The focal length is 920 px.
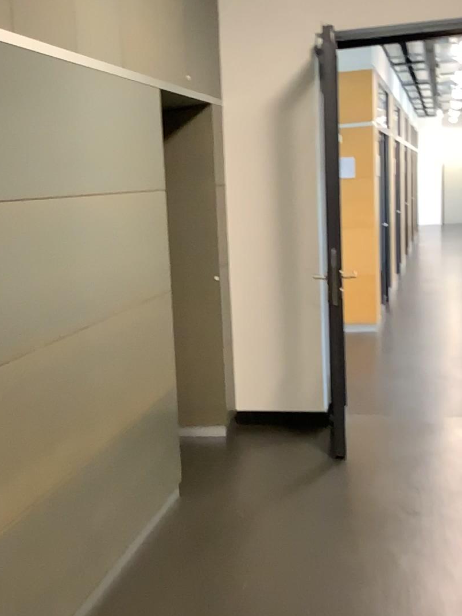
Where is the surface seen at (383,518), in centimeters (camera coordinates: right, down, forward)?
(70, 98, 432)

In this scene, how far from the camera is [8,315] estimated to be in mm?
2869

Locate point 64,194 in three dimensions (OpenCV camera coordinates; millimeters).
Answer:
(-615, -418, 3370)

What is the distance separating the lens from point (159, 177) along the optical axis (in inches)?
181

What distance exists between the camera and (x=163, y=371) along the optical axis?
4.74 m

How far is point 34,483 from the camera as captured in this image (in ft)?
9.92

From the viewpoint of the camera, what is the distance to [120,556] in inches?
153

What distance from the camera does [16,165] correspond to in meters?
2.96

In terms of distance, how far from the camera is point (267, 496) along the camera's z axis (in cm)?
465

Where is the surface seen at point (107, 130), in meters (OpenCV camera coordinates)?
(-0.52, -0.75, 3.85)

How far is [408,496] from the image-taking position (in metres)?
4.58

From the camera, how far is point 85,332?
11.7ft
